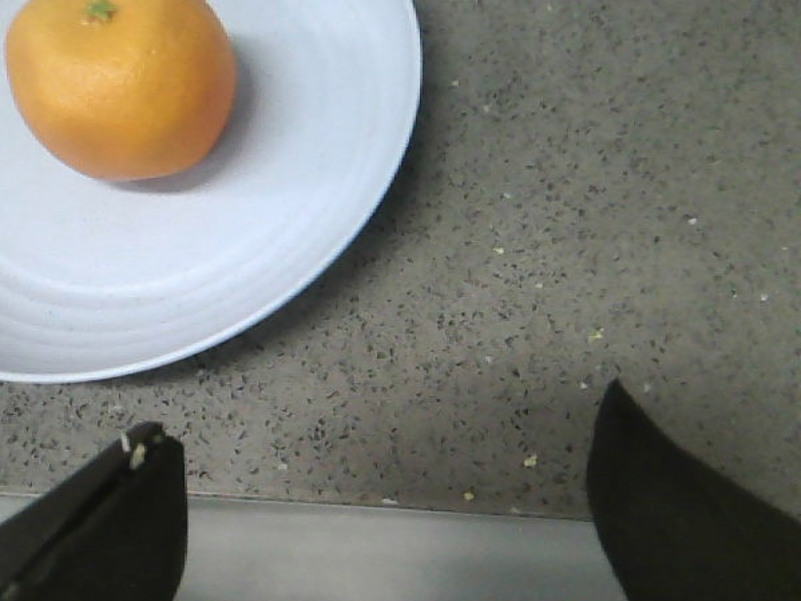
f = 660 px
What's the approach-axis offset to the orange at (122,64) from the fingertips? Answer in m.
Close to 0.110 meters.
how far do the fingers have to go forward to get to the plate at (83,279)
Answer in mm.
Around 124 millimeters to go.
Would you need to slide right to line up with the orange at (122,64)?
No
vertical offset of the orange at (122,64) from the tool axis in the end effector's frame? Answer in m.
Go 0.063 meters up.
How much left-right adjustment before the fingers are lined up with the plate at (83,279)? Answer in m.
Close to 0.106 meters to the left.
